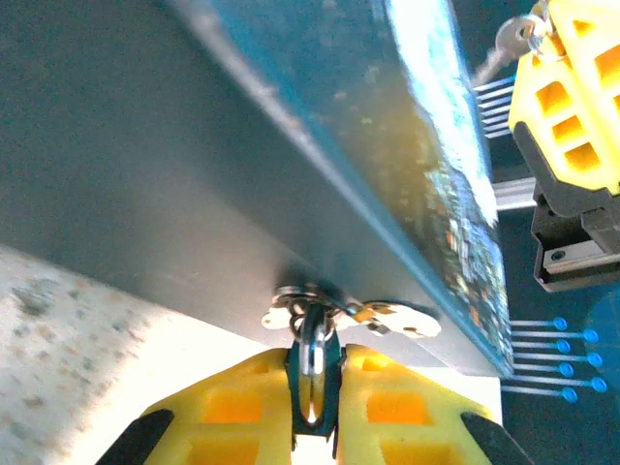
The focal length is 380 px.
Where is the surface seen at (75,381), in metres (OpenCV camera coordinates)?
(-0.055, 0.035, 0.088)

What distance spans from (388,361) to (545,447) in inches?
26.07

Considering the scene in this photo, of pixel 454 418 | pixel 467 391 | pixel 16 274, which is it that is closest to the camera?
pixel 454 418

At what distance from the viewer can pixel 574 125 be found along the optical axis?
125 mm

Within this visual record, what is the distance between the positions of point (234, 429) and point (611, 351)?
0.72 metres

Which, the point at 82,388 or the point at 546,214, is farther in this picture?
the point at 546,214

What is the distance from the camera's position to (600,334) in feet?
1.94

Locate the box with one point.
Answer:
(194, 145)

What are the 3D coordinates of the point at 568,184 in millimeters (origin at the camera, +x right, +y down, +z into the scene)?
(92, -17, 133)

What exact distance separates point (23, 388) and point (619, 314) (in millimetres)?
758

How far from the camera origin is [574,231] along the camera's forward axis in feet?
0.52

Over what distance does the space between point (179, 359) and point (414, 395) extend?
0.240ft

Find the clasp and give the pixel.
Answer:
(387,317)

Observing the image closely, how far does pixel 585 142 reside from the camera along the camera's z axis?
0.12 metres

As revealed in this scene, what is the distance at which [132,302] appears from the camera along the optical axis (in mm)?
102

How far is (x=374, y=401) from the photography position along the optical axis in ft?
0.23

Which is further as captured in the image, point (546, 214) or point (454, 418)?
point (546, 214)

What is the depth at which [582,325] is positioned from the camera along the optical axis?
609 millimetres

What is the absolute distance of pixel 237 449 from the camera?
0.192 ft

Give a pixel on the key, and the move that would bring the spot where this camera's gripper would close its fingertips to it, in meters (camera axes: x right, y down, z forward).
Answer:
(511, 37), offset (0.067, -0.100, 0.033)
